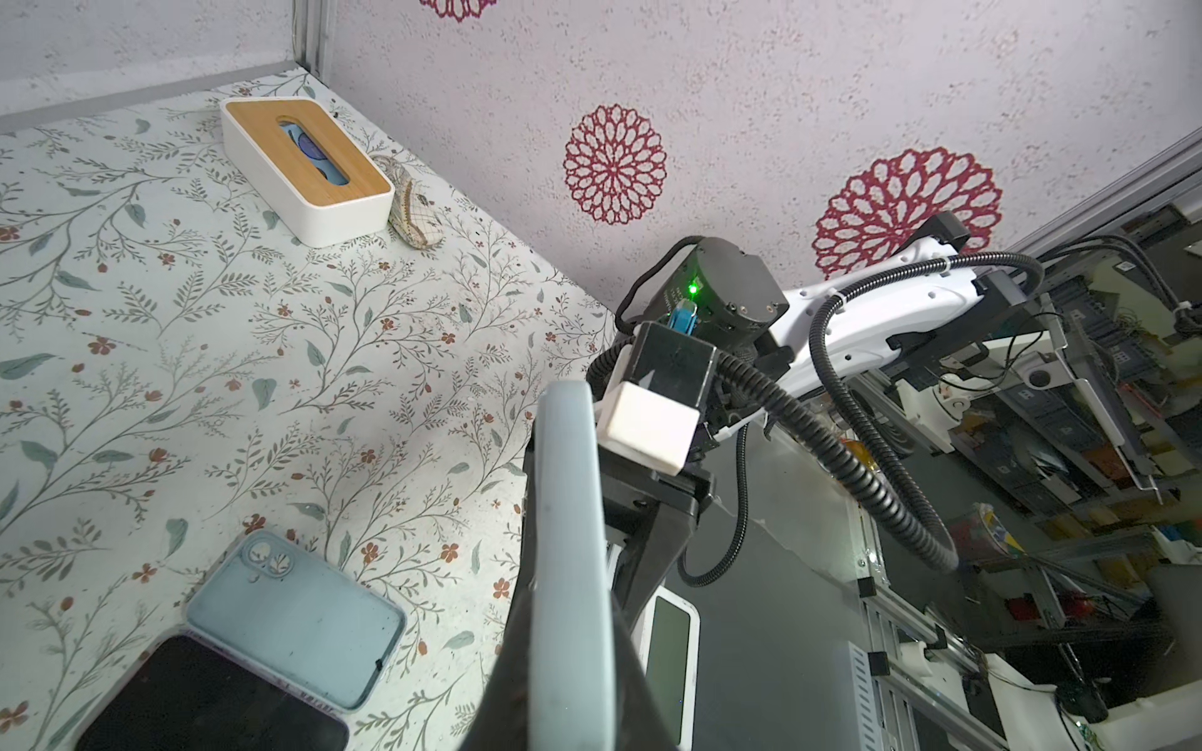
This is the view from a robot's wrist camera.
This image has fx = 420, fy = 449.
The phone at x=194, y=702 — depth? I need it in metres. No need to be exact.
0.29 metres.
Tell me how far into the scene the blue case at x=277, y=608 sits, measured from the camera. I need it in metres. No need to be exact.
0.34 metres.
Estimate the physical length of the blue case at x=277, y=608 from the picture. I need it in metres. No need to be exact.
0.15 metres.
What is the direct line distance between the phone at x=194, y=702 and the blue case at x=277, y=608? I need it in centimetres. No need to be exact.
7 centimetres.
